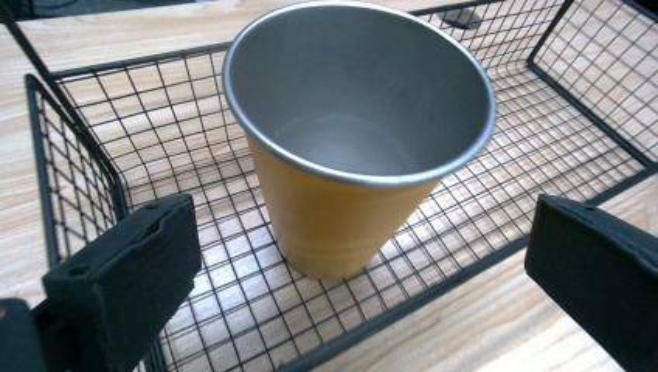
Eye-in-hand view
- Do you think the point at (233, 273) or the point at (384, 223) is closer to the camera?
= point at (384, 223)
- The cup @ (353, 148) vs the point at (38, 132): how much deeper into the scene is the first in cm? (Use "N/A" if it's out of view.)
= 5.0
